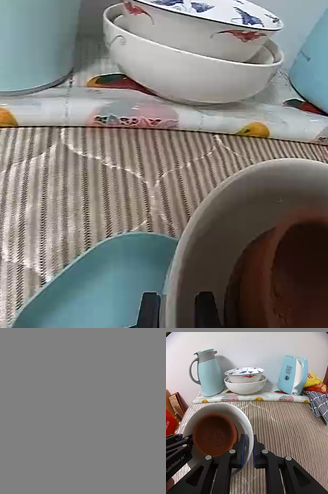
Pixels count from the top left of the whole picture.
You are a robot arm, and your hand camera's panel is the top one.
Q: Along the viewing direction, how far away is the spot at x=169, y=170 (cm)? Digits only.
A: 28.4
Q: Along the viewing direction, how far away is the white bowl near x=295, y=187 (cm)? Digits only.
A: 13.0
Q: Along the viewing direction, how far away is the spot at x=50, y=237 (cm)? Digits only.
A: 21.6
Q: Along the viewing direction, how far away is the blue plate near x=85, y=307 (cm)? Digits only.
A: 17.3
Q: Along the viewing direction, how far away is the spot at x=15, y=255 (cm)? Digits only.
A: 20.1
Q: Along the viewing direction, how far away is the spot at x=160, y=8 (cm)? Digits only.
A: 25.4
